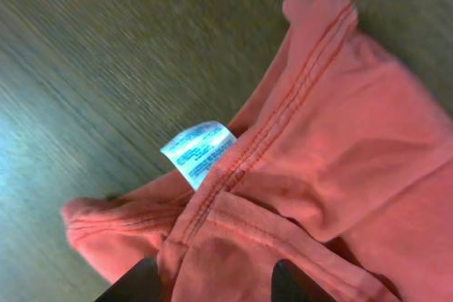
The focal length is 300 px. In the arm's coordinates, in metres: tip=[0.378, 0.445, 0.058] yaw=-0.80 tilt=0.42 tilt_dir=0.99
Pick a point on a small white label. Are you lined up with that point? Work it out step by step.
Small white label: pixel (197, 151)
Spot straight below the gripper: (222, 241)
Gap right in the picture ≈ -0.014 m
Gap up in the picture ≈ 0.040 m
Picture right, in the arm's axes = (cos(yaw), sin(yaw)) = (cos(-0.80), sin(-0.80)) = (0.697, -0.717)
Picture up, in the arm's axes = (-sin(yaw), cos(yaw)) = (0.717, 0.697)
Move = gap right × picture right + gap up × picture up = -0.014 × (0.697, -0.717) + 0.040 × (0.717, 0.697) = (0.019, 0.038) m
Target = tip + move = (0.378, 0.445) + (0.019, 0.038) = (0.397, 0.483) m
Length of the move = √(0.019² + 0.038²) = 0.042 m
Lined up (within 0.02 m)? 0.042 ≥ 0.02, so no
